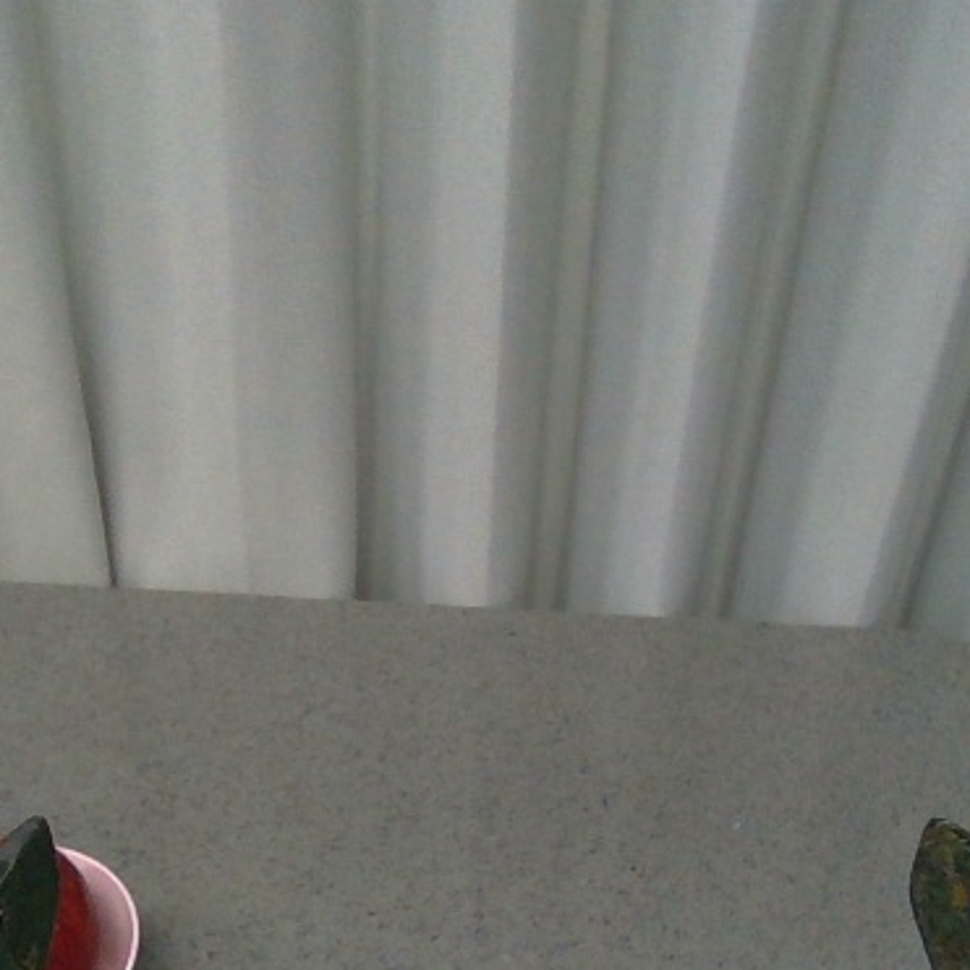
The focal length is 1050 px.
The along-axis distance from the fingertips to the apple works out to 21 centimetres.
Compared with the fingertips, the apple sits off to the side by 13 centimetres to the left.
